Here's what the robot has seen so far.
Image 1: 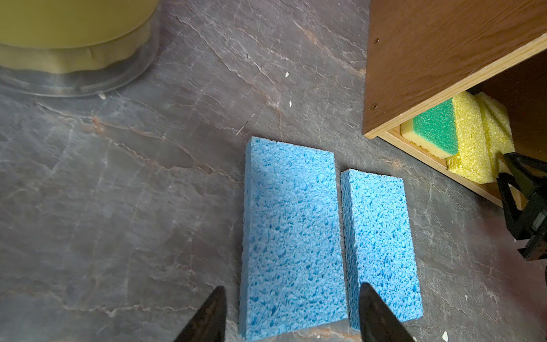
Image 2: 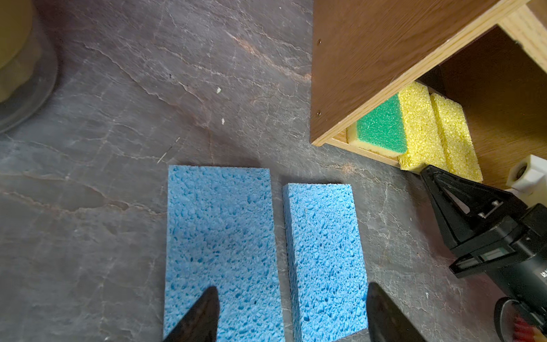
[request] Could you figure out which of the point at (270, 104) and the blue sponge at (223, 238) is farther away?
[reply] The point at (270, 104) is more distant.
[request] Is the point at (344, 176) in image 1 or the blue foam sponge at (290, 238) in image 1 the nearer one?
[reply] The blue foam sponge at (290, 238) in image 1.
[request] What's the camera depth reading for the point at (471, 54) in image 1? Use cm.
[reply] The depth is 15.8 cm.
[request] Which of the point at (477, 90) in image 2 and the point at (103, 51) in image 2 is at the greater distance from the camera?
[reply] Farther: the point at (477, 90) in image 2
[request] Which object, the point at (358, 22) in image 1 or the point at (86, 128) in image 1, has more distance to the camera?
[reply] The farther one is the point at (358, 22) in image 1.
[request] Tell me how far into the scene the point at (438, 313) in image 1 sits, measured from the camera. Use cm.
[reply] It's roughly 22.7 cm from the lens.
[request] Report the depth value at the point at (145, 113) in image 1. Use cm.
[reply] That's 15.9 cm.
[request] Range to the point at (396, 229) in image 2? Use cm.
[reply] It's roughly 26.3 cm from the lens.
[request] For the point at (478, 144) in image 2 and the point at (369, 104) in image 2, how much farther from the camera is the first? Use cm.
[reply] It's 17.4 cm deeper.
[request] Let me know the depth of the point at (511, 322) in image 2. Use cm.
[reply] Roughly 30.9 cm.
